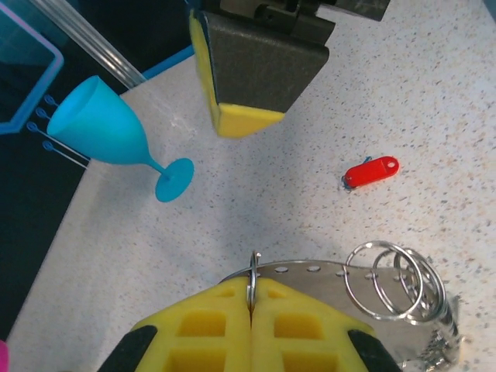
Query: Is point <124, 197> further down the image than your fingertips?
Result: No.
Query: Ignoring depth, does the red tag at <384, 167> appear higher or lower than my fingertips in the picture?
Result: The red tag at <384, 167> is higher in the picture.
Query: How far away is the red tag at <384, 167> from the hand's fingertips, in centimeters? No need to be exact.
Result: The fingertips are 22cm from the red tag at <384, 167>.
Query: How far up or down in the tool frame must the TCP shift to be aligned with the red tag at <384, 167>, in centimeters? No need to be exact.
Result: The gripper's vertical error to the red tag at <384, 167>, expressed in its own frame, is 4cm down.
